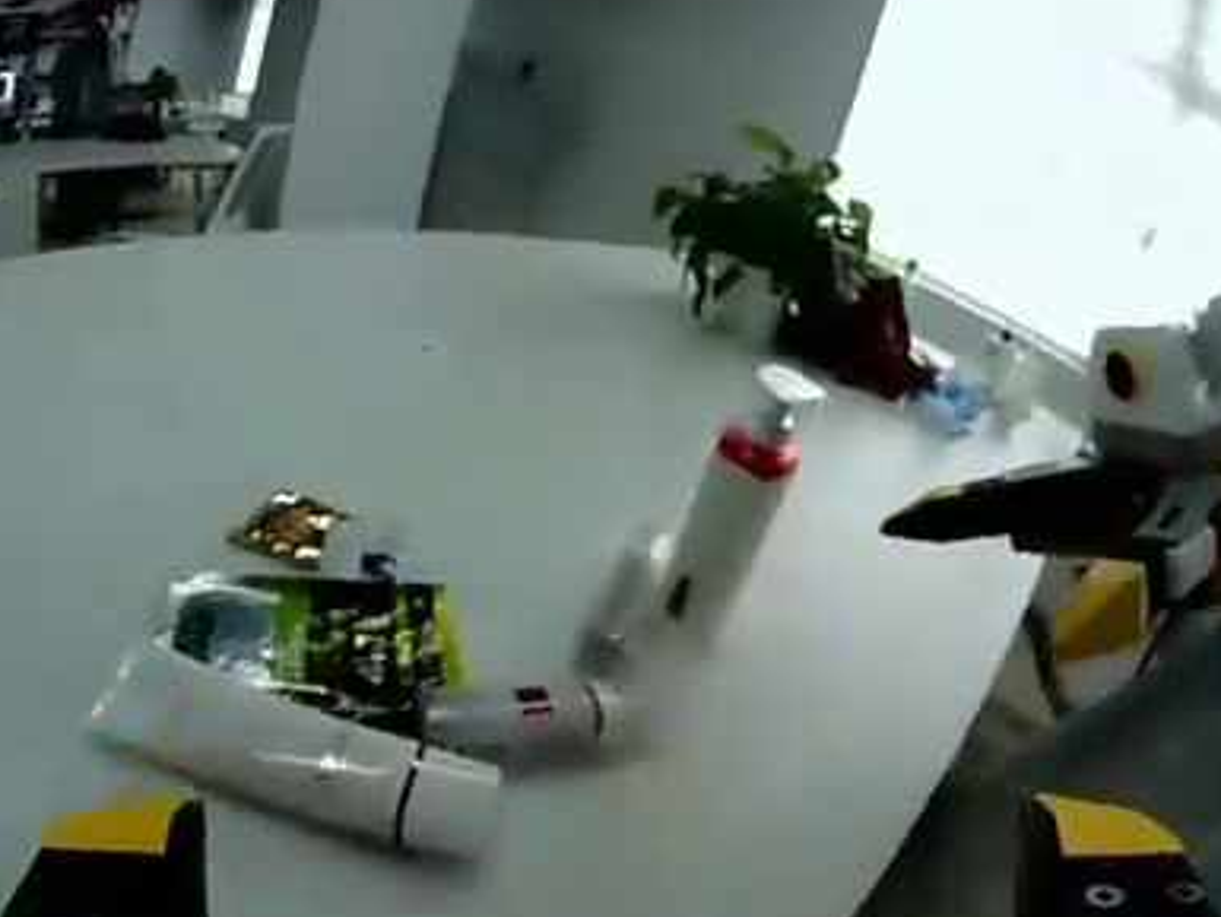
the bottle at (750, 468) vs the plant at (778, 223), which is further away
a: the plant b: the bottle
a
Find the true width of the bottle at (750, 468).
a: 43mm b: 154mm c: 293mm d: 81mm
a
